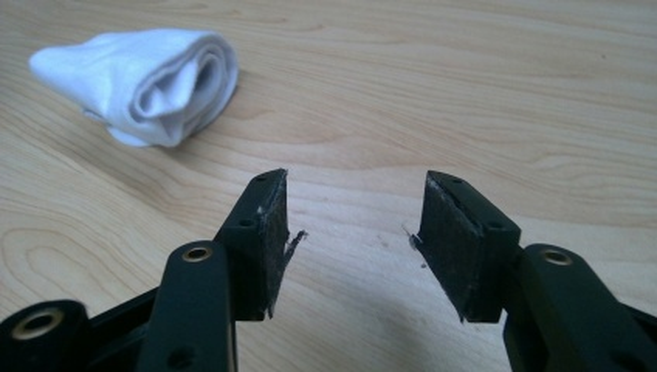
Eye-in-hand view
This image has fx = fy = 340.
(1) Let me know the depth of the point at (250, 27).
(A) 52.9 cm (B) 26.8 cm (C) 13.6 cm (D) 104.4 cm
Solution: B
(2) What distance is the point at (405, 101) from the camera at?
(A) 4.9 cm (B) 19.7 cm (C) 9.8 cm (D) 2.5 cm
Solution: B
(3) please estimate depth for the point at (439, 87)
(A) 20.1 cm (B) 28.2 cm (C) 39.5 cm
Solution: A
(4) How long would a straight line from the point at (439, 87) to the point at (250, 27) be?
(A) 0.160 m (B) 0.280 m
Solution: A
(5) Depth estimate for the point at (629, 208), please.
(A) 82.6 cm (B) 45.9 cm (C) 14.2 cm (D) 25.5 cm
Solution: C
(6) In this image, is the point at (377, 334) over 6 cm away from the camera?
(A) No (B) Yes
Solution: B
